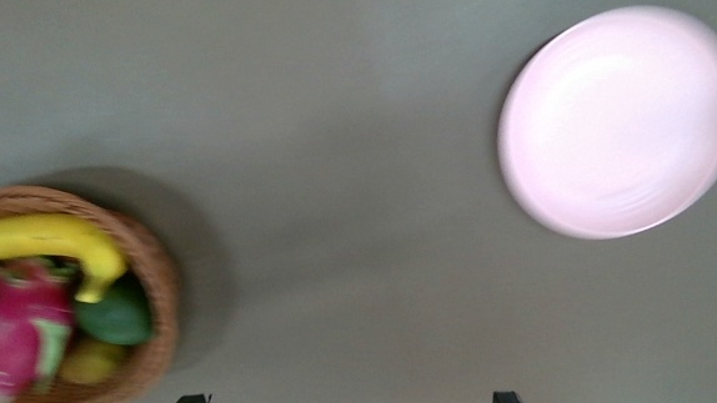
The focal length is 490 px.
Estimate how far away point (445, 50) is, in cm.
43.7
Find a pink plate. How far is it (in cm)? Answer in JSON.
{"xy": [622, 115], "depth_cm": 43.6}
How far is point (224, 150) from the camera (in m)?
0.48
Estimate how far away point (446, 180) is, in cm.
47.3
